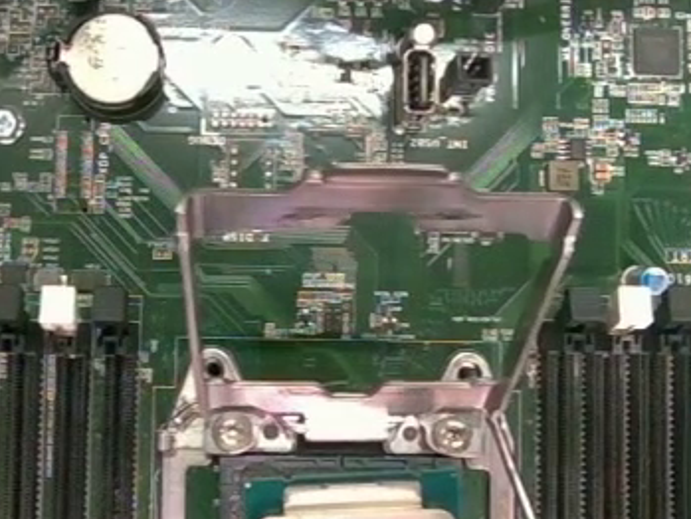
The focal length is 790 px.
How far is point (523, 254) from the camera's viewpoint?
7.03 inches

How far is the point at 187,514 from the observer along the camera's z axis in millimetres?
163

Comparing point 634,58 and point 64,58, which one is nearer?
point 64,58

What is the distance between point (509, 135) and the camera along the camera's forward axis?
0.18 m

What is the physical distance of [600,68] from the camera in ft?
0.61

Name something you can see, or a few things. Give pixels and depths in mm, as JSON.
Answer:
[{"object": "coin battery", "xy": [109, 60], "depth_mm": 167}]

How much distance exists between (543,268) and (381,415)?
49 mm

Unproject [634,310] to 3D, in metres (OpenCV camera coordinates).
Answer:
(0.058, 0.010, 0.161)

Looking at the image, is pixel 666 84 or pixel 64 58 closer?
pixel 64 58

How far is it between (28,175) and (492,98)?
0.344 feet

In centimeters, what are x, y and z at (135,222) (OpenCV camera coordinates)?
(-4.6, -0.8, 17.0)

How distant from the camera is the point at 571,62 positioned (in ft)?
0.60

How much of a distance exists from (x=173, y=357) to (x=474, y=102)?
88 mm

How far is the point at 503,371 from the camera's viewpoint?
0.17 m

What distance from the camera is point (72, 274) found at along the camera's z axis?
16.7 centimetres

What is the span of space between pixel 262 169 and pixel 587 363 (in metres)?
0.08

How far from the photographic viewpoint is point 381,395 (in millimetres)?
166
